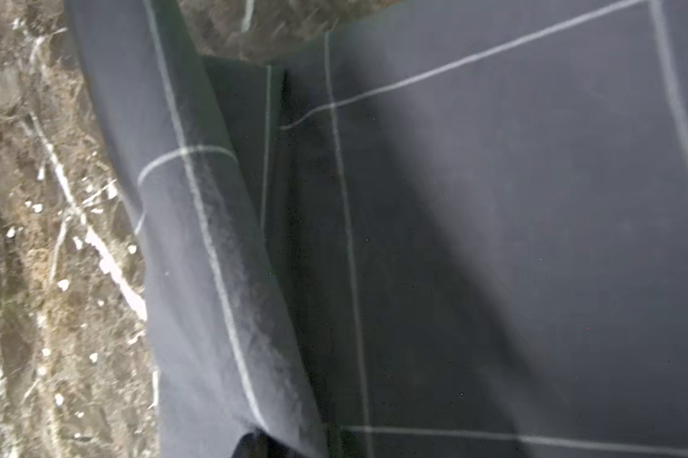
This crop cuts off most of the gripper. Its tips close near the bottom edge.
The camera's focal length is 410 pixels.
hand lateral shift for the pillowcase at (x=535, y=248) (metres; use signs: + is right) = 0.06
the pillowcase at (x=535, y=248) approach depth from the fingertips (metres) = 0.02
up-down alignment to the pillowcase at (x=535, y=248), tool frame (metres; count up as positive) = 0.04
